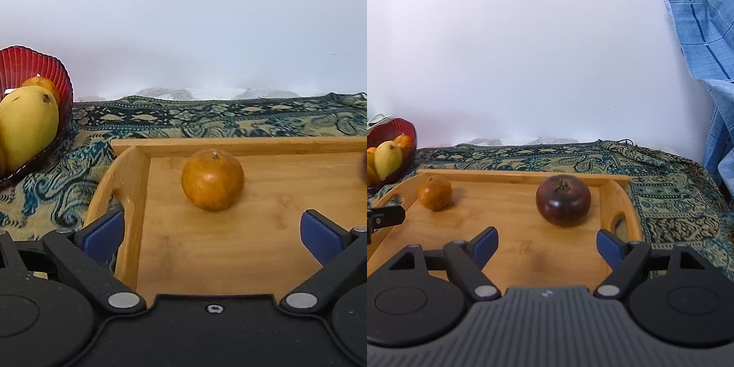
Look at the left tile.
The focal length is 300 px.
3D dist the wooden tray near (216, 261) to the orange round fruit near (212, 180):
0.063 m
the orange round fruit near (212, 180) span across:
0.053 m
